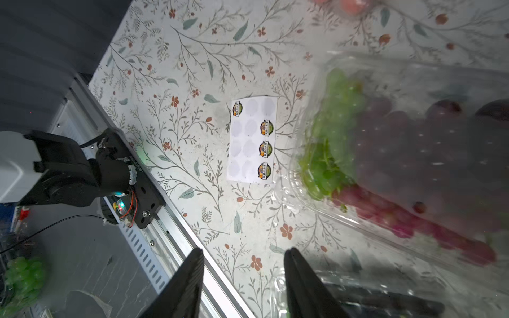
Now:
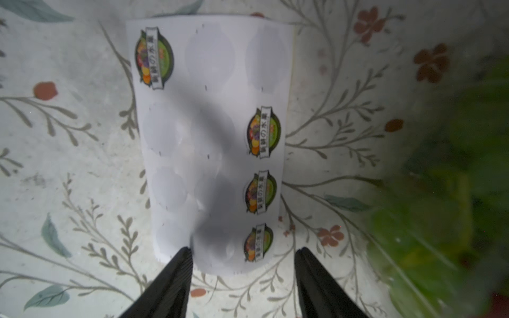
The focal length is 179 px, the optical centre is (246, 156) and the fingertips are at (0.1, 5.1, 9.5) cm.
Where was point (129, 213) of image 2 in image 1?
[221, 159]
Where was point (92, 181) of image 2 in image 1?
[213, 146]
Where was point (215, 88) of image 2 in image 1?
[252, 115]
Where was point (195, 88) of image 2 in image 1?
[247, 115]
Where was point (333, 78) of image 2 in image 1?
[291, 110]
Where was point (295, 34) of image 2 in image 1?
[277, 99]
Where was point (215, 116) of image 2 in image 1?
[252, 123]
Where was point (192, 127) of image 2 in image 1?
[244, 126]
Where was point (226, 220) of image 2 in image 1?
[252, 158]
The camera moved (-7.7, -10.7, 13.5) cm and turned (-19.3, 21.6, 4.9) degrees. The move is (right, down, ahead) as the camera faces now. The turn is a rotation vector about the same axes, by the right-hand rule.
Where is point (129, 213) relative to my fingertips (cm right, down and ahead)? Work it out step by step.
Match in image 1: (221, 159)
Lens distortion: small
Corrected for the turn = (221, 159) rotated by (19.3, -21.6, -4.9) degrees = (138, 98)
Parallax in y = 98 − 213 = -115 px
Pixels from centre = 98 − 156 = -58 px
Depth = (focal length × move down − pixels from centre × move ahead) ÷ parallax = (179 × (-10.7) − (-58) × 13.5) ÷ (-115) = (-1915.3 − (-783)) ÷ (-115) = -1132.3 ÷ (-115) = 9.8 cm
Right of the camera ≈ -6.4 cm
Down from the camera ≈ 3.0 cm
From the fingertips = (right, down, depth) − fingertips = (-6.4, 3.0, 9.8) − (0.1, 5.1, 9.5) = (-6.5, -2.1, 0.3) cm
Between the fingers? no
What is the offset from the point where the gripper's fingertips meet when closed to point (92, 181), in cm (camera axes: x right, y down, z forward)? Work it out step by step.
Match in image 1: (213, 146)
Lens distortion: small
Corrected for the turn = (213, 146) rotated by (19.3, -21.6, -4.9) degrees = (122, 81)
Parallax in y = 81 − 181 = -100 px
Pixels from centre = 81 − 156 = -75 px
Depth = (focal length × move down − pixels from centre × move ahead) ÷ parallax = (179 × (-10.7) − (-75) × 13.5) ÷ (-100) = (-1915.3 − (-1012.5)) ÷ (-100) = -902.8 ÷ (-100) = 9.0 cm
Right of the camera = (x − centre x) × depth ÷ focal length = (92 − 246) × 9.0 ÷ 179 = -7.7 cm
Down from the camera = (y − centre y) × depth ÷ focal length = (181 − 156) × 9.0 ÷ 179 = 1.3 cm
From the fingertips = (right, down, depth) − fingertips = (-7.7, 1.3, 9.0) − (0.1, 5.1, 9.5) = (-7.8, -3.8, -0.5) cm
Between the fingers? no
